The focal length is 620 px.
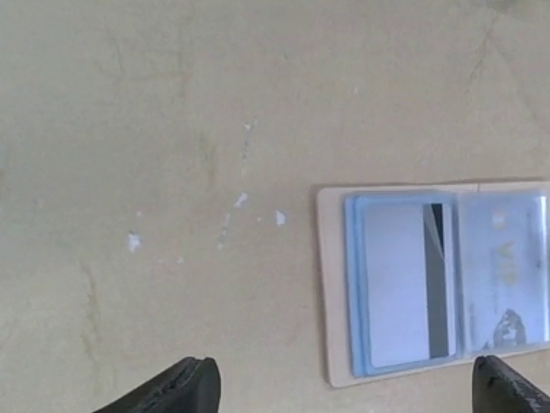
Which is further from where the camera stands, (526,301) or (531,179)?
(531,179)

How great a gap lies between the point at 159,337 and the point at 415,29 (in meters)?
0.21

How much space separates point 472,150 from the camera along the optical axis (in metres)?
0.36

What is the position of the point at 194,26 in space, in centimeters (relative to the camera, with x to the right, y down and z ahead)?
(-3.7, -8.5, 31.5)

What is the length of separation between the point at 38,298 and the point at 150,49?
0.12 m

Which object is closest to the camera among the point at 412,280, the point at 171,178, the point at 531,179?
the point at 171,178

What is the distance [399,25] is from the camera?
349mm

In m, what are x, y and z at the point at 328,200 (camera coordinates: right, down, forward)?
(0.029, -0.003, 0.327)

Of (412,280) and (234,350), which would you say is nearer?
(234,350)

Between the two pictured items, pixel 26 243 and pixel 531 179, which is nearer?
pixel 26 243

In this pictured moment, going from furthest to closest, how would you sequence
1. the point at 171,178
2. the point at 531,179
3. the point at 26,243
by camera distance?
the point at 531,179 → the point at 171,178 → the point at 26,243

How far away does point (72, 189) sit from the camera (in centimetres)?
29.3

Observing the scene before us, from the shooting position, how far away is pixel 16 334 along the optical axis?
281mm

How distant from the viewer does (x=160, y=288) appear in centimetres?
30.0

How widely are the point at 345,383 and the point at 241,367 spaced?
5.7cm

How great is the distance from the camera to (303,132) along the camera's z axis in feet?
1.07

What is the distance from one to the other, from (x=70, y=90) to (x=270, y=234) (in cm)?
11.1

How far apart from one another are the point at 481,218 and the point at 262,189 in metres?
0.13

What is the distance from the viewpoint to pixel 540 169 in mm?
372

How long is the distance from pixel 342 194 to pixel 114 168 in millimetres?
112

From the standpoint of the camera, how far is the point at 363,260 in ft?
1.08

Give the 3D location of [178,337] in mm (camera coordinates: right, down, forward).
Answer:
(-45, 62, 301)

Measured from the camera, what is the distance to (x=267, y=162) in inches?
12.60
